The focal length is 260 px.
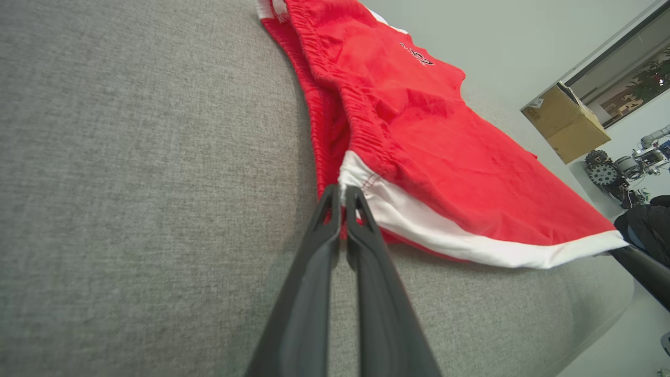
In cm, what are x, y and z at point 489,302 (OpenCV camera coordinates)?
(10.4, 8.2, 16.8)

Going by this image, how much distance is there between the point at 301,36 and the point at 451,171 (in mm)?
154

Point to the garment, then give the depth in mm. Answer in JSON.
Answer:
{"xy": [445, 157], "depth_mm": 215}

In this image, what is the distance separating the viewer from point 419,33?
2.421 ft

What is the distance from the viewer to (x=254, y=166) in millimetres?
125

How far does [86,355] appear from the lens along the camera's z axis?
0.07m

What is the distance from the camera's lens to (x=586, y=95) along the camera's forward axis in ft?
12.32

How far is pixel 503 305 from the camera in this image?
6.90 inches

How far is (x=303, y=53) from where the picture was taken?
18.3cm

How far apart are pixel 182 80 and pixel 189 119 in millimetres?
26

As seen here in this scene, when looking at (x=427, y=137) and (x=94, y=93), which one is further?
(x=427, y=137)

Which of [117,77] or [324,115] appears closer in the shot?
[117,77]

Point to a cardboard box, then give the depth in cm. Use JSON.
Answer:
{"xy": [565, 123], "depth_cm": 98.1}

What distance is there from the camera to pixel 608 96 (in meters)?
3.54

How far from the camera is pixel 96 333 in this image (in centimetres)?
7.4

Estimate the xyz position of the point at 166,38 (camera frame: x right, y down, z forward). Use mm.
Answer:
(-94, -80, 139)

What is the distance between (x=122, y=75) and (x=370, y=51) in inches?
7.01

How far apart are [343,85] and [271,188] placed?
72 millimetres
